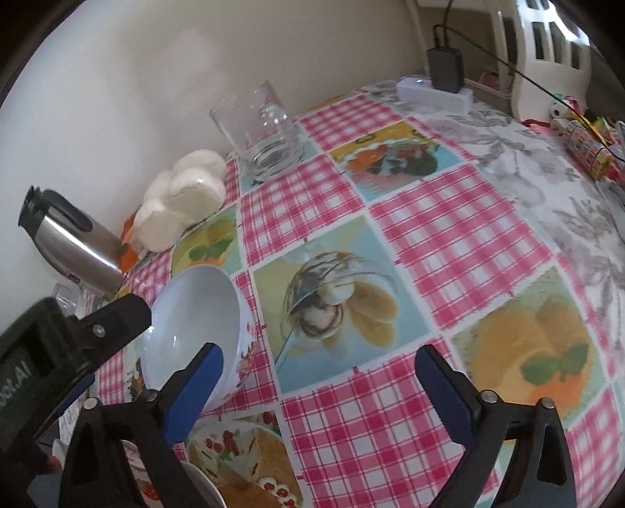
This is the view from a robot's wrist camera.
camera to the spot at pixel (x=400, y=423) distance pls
approx. 12.3 cm
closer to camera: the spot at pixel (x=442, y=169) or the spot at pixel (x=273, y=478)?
the spot at pixel (x=273, y=478)
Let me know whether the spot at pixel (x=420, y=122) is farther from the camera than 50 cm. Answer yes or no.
no
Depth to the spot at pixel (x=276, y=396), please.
approx. 16.0 cm
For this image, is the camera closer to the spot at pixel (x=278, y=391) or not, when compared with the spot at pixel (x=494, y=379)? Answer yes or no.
no
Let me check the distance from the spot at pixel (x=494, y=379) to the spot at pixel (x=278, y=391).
approx. 15.1 cm
